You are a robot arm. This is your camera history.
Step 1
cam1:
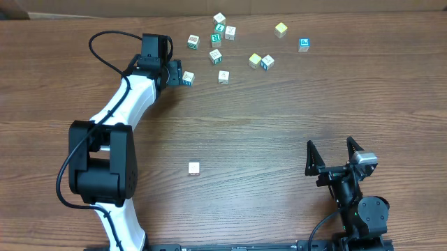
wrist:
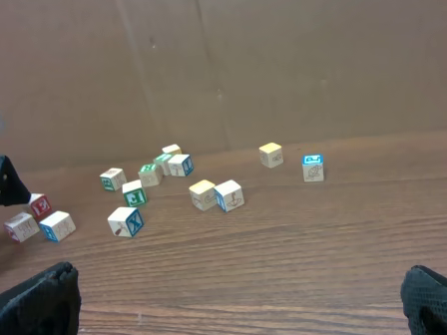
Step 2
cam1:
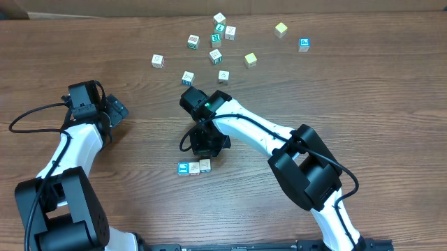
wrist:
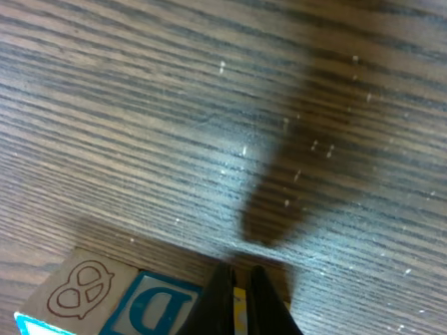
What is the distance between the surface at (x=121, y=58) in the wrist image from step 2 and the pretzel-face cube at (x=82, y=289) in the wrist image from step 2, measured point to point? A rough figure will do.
~9 centimetres

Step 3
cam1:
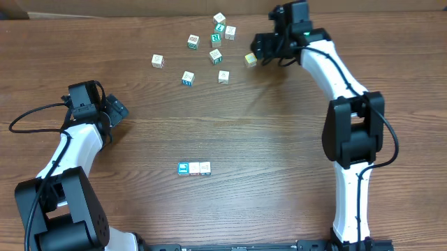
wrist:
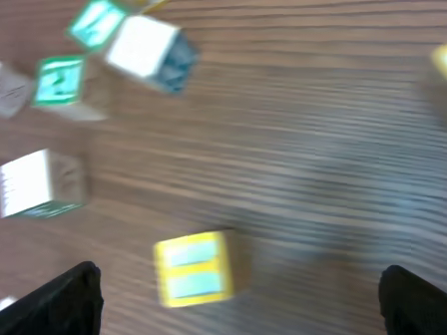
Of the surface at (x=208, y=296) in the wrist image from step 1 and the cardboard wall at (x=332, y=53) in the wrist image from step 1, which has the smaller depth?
the surface at (x=208, y=296) in the wrist image from step 1

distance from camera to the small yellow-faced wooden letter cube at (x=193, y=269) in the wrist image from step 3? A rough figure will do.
The small yellow-faced wooden letter cube at (x=193, y=269) in the wrist image from step 3 sits about 15 centimetres away.

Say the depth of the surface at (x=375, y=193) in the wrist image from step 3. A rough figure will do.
16 centimetres, roughly.

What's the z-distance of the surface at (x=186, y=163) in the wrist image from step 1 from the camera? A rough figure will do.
I'd estimate 59 centimetres.

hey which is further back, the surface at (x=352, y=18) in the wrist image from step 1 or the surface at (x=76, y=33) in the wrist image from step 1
It would be the surface at (x=76, y=33) in the wrist image from step 1.

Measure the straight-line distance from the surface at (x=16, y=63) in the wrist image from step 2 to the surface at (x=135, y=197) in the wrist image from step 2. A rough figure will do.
approx 5 centimetres

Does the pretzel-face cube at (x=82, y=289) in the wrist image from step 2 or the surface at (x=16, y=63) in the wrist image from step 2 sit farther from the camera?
The farther one is the pretzel-face cube at (x=82, y=289) in the wrist image from step 2.

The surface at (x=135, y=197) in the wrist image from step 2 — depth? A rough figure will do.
11 centimetres.

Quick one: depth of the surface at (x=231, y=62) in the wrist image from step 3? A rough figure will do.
The depth is 20 centimetres.

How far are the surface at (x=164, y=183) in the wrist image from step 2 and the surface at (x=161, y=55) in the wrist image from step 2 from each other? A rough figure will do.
4 centimetres

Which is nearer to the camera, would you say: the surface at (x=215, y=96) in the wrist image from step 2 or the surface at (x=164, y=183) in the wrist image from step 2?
Closer: the surface at (x=215, y=96) in the wrist image from step 2

